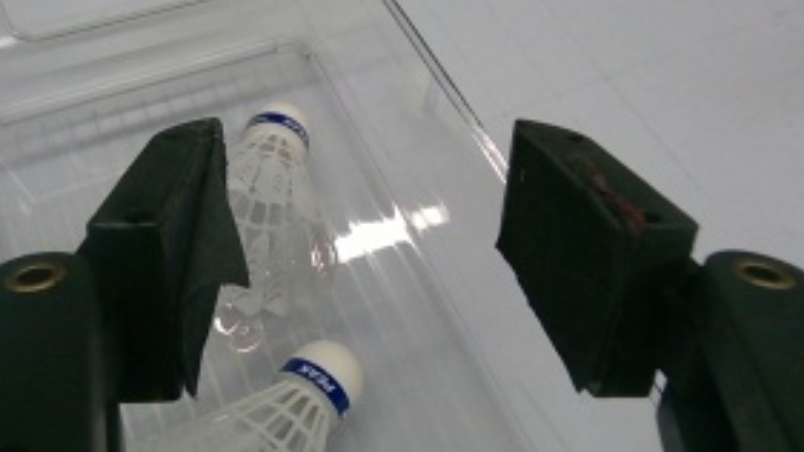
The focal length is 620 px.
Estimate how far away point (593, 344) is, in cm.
8.5
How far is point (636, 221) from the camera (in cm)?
7.9
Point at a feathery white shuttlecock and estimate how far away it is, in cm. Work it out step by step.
Pixel: (287, 236)
Edges: (273, 319), (292, 108)
Span in pixels = √((292 − 273)² + (319 − 108)²) = 212 px
Actual span ≈ 7.9 cm
Depth = focal length × actual span ÷ span in pixels = 620 × 7.9 ÷ 212 = 23.1 cm
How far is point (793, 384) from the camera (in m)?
0.058
